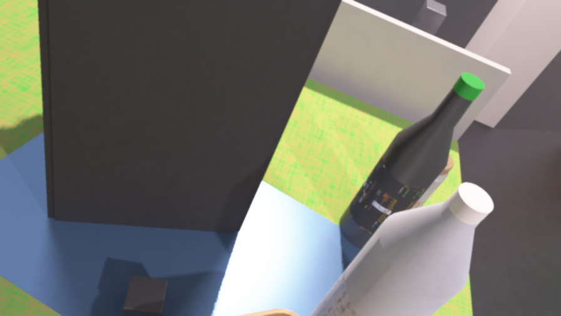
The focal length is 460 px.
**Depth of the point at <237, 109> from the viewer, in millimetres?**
486 mm

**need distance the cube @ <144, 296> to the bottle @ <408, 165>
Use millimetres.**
352 mm

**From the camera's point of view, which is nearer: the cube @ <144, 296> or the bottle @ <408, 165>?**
The cube

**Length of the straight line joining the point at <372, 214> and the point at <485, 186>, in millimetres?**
1606 mm

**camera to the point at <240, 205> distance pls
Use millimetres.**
607 mm

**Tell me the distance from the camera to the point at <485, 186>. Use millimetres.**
2059 mm

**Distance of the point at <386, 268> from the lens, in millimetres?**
400 mm

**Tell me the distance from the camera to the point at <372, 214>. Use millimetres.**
658 mm

